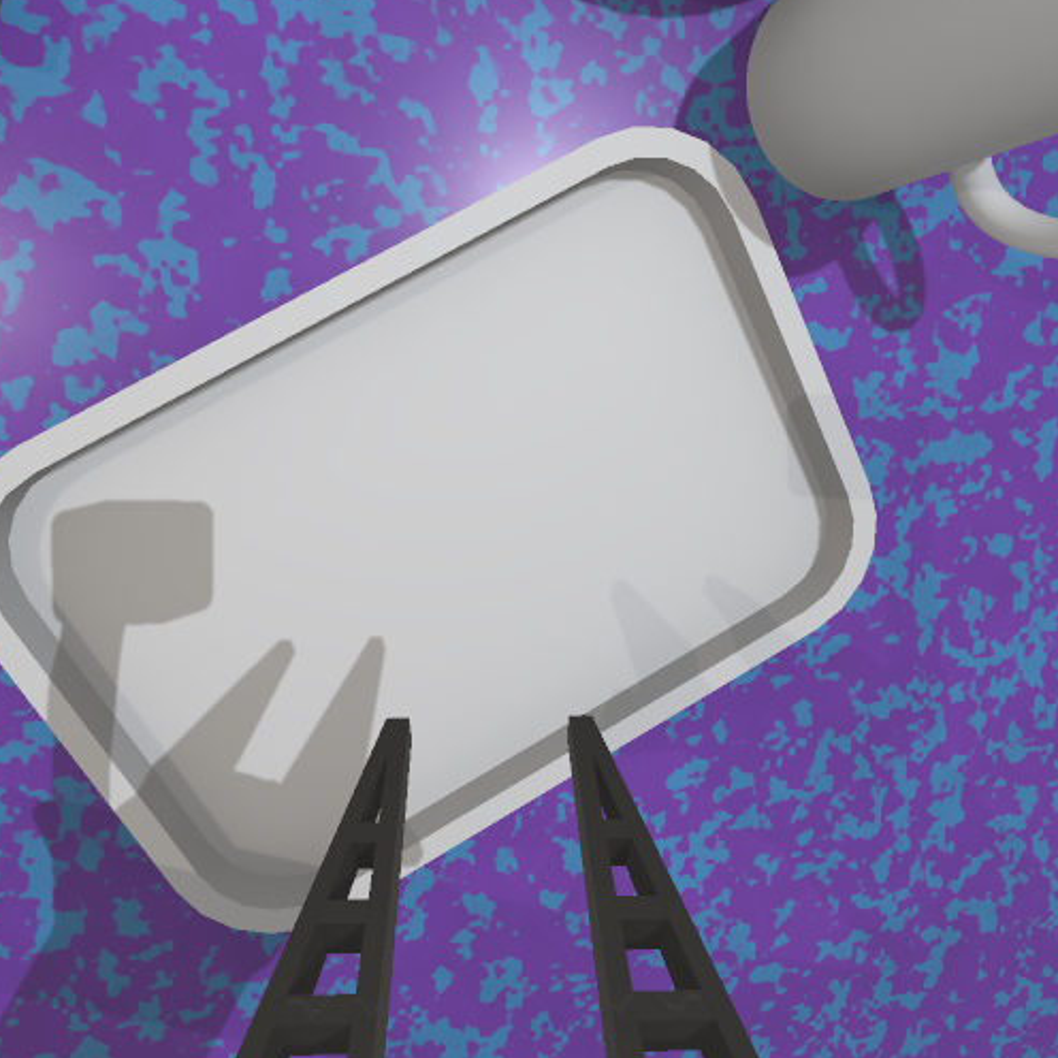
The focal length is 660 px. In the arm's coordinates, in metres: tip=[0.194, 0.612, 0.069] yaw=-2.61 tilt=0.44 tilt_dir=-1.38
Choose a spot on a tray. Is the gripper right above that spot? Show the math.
Tray: pixel (427, 523)
Where the gripper would land: (430, 539)
Error right in the picture ~ -0.001 m
Error up in the picture ~ 0.005 m
Picture right, in the arm's axes = (cos(yaw), sin(yaw)) = (cos(-2.61), sin(-2.61)) = (-0.862, -0.507)
Picture up, in the arm's axes = (-sin(yaw), cos(yaw)) = (0.507, -0.862)
Move = error right * picture right + error up * picture up = -0.001 * (-0.862, -0.507) + 0.005 * (0.507, -0.862) = (0.003, -0.004) m
New position = tip + move = (0.194, 0.612) + (0.003, -0.004) = (0.197, 0.608) m
Distance to move = sqrt(0.003**2 + (-0.004)**2) = 0.005 m
Lined up (within 0.02 m)? 0.005 < 0.02, so yes
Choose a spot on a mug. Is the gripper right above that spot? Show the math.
Mug: pixel (931, 47)
Where the gripper would land: (430, 539)
Error right in the picture ~ 0.104 m
Error up in the picture ~ 0.118 m
Picture right, in the arm's axes = (cos(yaw), sin(yaw)) = (cos(-2.61), sin(-2.61)) = (-0.862, -0.507)
Picture up, in the arm's axes = (-sin(yaw), cos(yaw)) = (0.507, -0.862)
Move = error right * picture right + error up * picture up = 0.104 * (-0.862, -0.507) + 0.118 * (0.507, -0.862) = (-0.030, -0.154) m
New position = tip + move = (0.194, 0.612) + (-0.030, -0.154) = (0.164, 0.458) m
Distance to move = sqrt((-0.030)**2 + (-0.154)**2) = 0.157 m
Lined up (within 0.02 m)? 0.157 >= 0.02, so no
